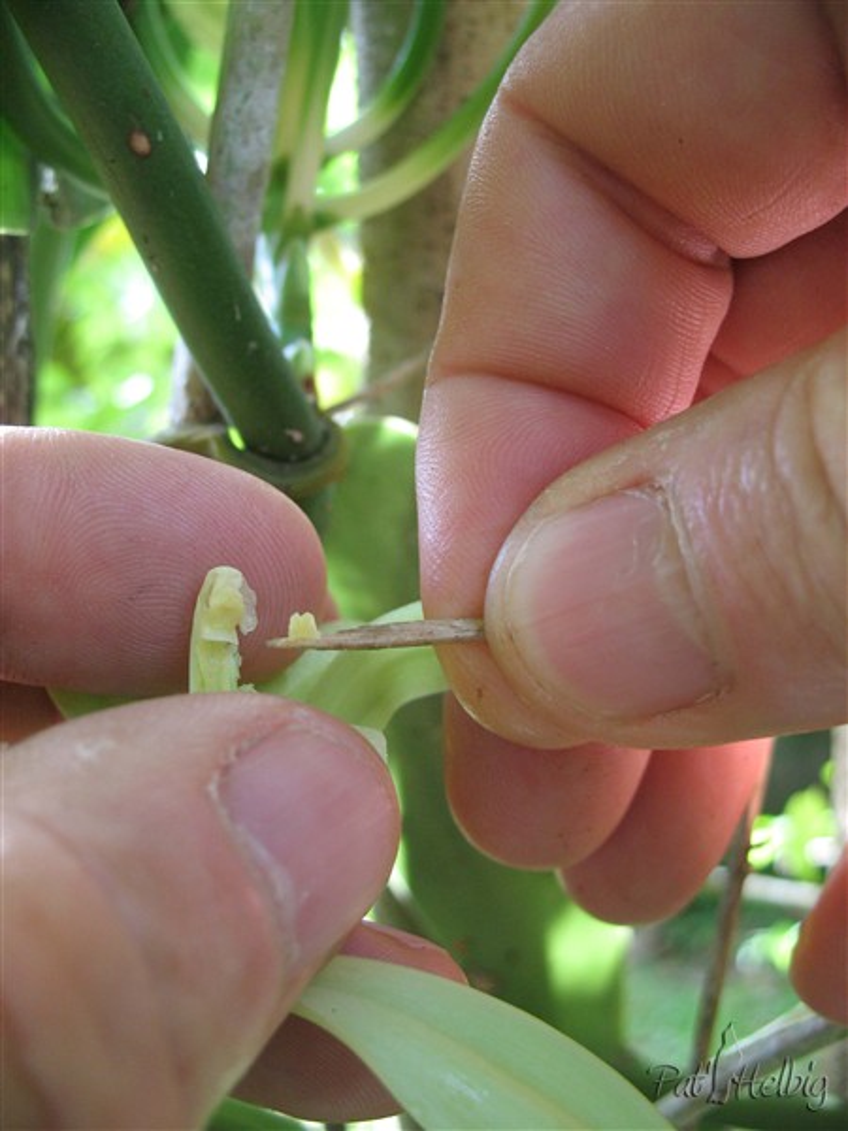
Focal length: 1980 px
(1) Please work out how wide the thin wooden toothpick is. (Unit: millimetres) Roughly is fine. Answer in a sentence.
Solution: It measures about 2 mm.
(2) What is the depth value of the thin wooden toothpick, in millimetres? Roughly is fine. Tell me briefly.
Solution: Around 156 mm.
